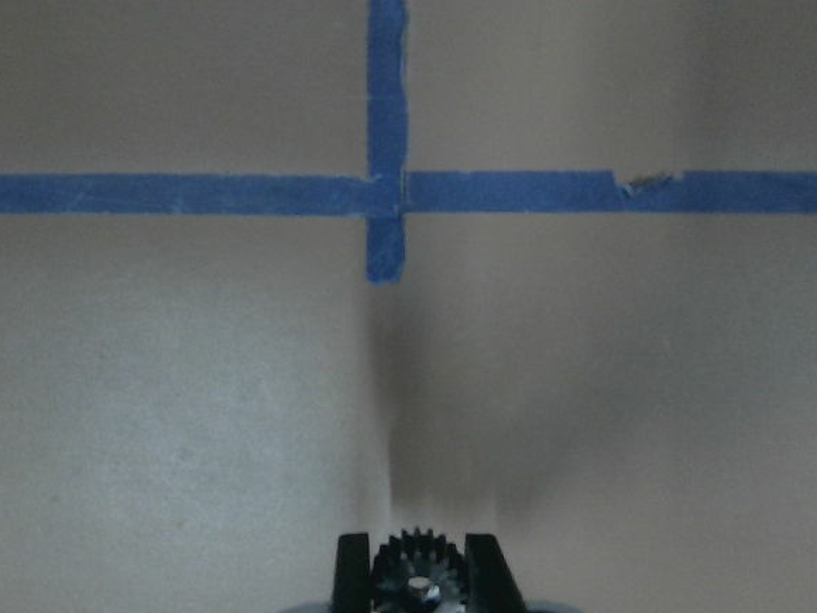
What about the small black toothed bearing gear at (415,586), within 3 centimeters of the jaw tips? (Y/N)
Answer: Y.
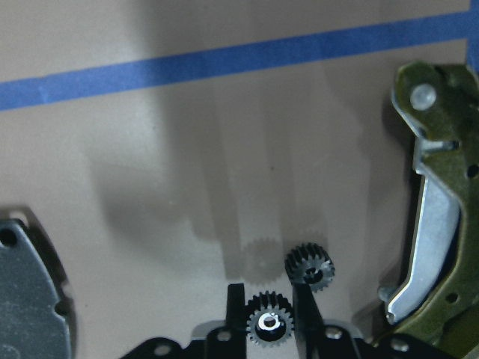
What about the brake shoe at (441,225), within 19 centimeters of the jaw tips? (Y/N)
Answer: Y.
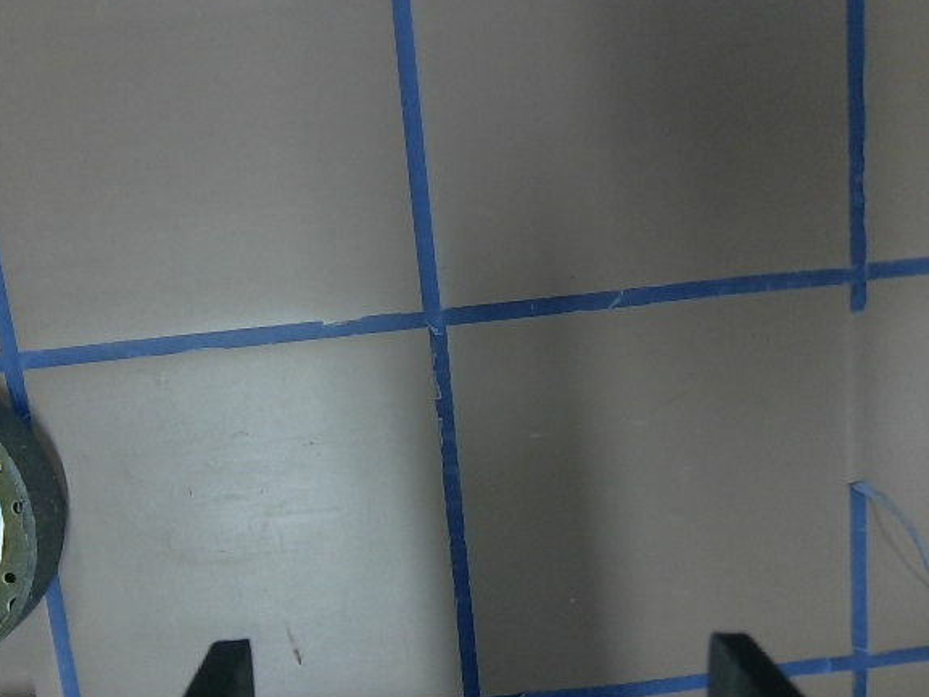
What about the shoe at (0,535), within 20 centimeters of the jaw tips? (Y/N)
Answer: N.
